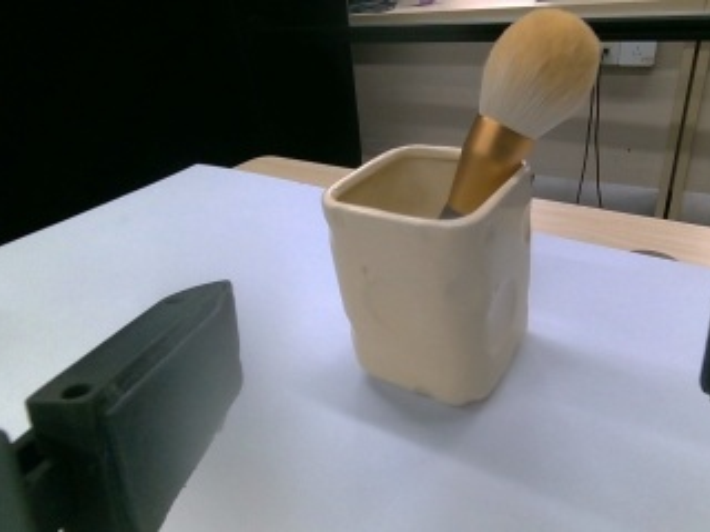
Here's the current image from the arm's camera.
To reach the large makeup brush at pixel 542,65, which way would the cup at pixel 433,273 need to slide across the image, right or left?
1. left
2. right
2
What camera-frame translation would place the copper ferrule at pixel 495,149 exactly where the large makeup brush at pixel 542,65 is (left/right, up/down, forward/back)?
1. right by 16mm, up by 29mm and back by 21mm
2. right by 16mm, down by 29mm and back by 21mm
1
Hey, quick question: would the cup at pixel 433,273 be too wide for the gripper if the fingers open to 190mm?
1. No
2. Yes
1
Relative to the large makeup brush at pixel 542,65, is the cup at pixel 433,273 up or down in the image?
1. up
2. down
2
